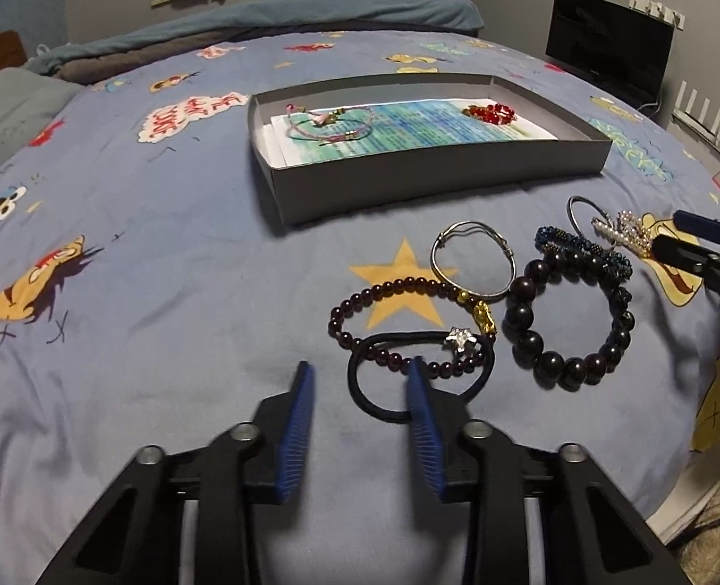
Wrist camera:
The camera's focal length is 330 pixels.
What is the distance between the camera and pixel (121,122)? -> 34.7 centimeters
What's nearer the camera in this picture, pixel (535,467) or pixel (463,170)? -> Pixel (535,467)
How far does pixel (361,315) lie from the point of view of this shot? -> 14.6 centimeters
